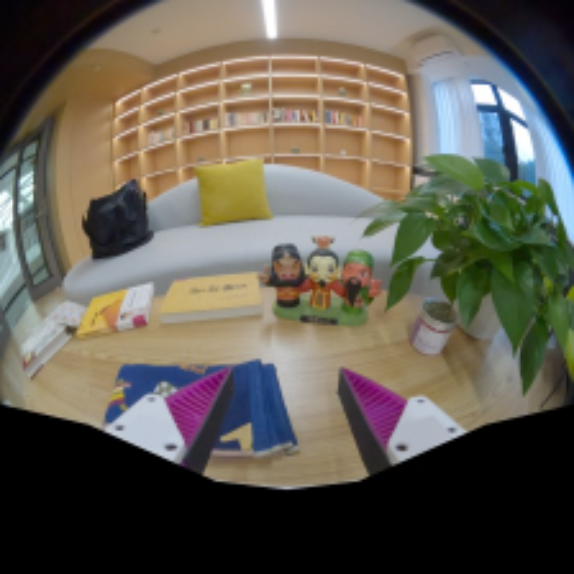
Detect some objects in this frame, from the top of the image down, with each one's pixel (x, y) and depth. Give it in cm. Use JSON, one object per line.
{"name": "yellow pillow", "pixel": [229, 193], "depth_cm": 113.8}
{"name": "light gray sofa", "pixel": [306, 203], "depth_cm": 130.9}
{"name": "black leather bag", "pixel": [116, 224], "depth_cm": 79.7}
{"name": "colorful figurine", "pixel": [321, 267], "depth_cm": 36.6}
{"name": "colorful figurine", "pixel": [285, 272], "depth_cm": 37.8}
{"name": "colorful figurine", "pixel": [360, 288], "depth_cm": 36.2}
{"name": "yellow book", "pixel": [234, 295], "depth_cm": 42.8}
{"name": "yellow book", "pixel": [124, 308], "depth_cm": 39.5}
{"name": "small tin can", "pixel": [436, 319], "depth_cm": 29.0}
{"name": "blue folded cloth", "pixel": [254, 424], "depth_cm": 22.4}

